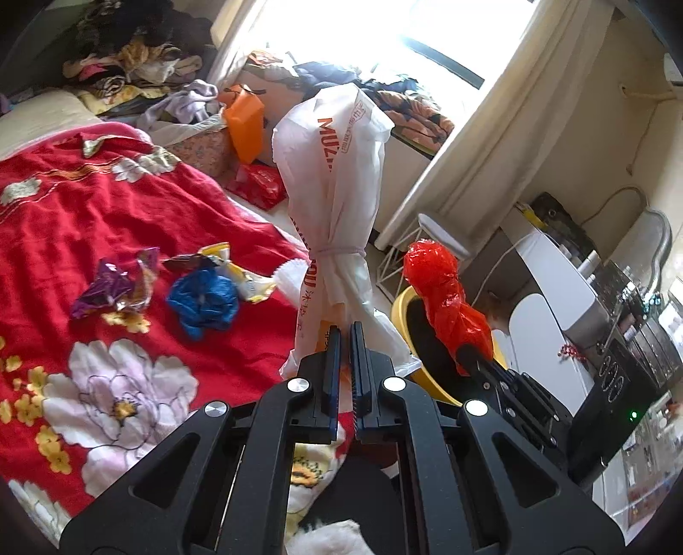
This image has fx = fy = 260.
What's the as-the-crow-flies distance from the bin near (401, 303) to the yellow-white wrapper near (243, 277)?
It comes to 23.7 centimeters.
Which lies at a shorter distance from the camera: the knotted white plastic bag near (337, 183) or the spot at pixel (315, 383)?
The spot at pixel (315, 383) is closer to the camera.
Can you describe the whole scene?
A black gripper holds up a tied white plastic bag in a cluttered, sunlit bedroom. On the left, crumpled shiny wrappers lie on a red flowered bed cover, with heaps of clothes behind it. On the right, another black gripper holds a red plastic bag over a yellow bin, near a cluttered white desk.
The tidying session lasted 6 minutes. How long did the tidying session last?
6 minutes
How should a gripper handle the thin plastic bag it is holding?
Grip it gently but firmly, and keep it clear of anything that could snag or tear it.
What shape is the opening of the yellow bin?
Round
what depth is the yellow-white wrapper near (243, 277) at
Maybe 26.6 centimeters.
I'm trying to figure out how much farther back the orange bag near (243, 123) is than the spot at pixel (465, 133). Any idea?
That's about 18.8 centimeters.
